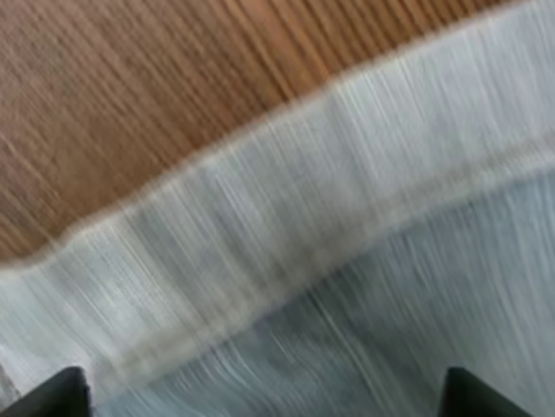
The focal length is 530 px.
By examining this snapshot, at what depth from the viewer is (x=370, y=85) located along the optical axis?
0.396ft

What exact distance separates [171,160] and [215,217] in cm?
1.7

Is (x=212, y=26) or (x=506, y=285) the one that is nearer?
(x=212, y=26)

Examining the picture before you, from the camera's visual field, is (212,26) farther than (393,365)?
No

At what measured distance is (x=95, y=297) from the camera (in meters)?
0.129

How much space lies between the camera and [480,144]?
126 mm

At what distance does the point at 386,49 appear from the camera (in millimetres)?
119

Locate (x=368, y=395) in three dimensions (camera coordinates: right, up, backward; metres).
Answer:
(0.024, -0.050, -0.141)

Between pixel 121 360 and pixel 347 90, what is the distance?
0.087 m

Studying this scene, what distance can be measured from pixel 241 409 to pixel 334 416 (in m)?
0.025

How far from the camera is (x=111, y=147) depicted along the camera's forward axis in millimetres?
120

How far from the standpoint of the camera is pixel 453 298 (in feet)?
0.446

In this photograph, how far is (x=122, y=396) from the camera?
13.7cm

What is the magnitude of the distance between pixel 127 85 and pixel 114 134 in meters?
0.011

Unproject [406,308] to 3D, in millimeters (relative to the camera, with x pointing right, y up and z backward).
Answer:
(33, -26, -136)

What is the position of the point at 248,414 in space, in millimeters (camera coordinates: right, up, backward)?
(-8, -55, -140)

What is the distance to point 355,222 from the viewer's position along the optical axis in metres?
0.129

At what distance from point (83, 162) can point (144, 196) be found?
1.6 cm

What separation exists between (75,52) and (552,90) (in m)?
0.109

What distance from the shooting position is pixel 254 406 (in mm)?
140
